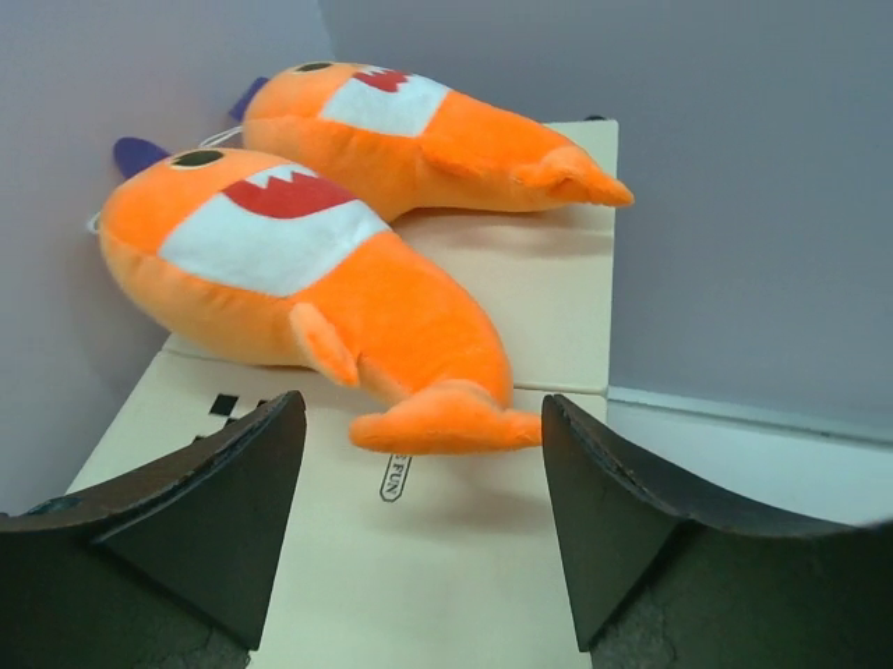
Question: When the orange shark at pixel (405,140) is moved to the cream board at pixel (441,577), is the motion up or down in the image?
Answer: down

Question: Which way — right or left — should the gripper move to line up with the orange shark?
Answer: left

